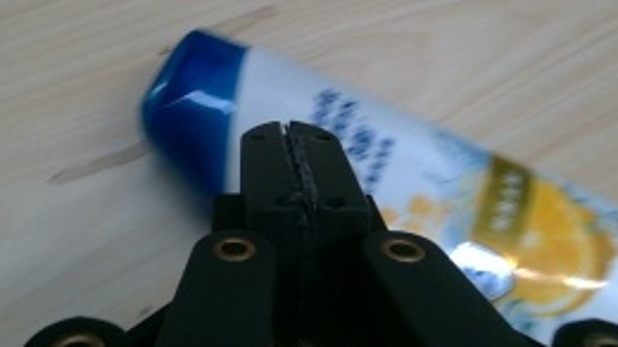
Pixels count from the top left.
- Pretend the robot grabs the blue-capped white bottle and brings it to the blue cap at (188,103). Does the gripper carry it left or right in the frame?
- Left.
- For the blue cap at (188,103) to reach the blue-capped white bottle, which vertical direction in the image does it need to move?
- Down.
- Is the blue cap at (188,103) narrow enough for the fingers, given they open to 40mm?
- Yes.
